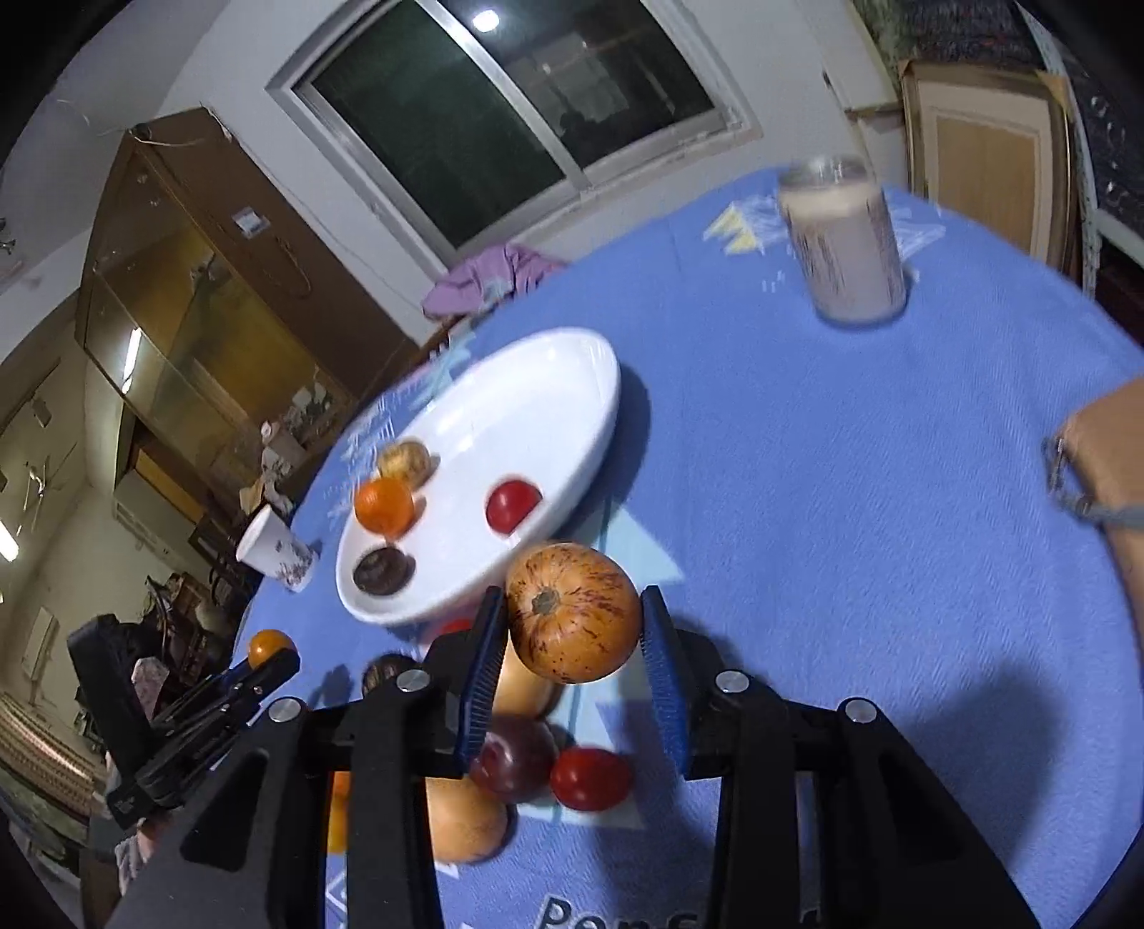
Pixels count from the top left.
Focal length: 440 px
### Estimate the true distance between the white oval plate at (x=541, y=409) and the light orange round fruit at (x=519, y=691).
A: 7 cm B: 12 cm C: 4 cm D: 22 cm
D: 22 cm

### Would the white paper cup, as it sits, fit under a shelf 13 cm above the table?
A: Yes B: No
A: Yes

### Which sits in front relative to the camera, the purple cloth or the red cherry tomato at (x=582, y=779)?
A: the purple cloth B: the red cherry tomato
B: the red cherry tomato

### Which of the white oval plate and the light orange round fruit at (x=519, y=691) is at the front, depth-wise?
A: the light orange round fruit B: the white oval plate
A: the light orange round fruit

